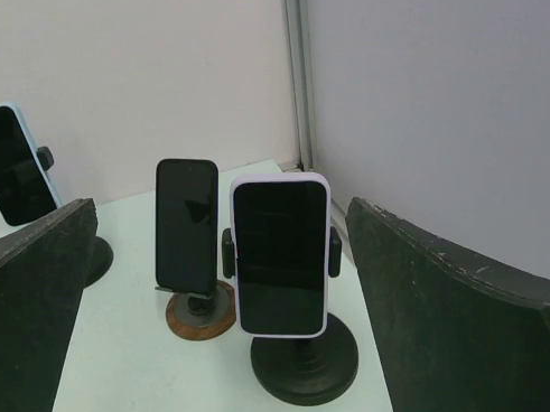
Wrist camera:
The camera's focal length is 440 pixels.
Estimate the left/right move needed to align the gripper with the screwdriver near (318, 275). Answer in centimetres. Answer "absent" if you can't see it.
absent
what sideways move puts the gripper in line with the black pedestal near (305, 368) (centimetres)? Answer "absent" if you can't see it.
Right: 8.2 cm.
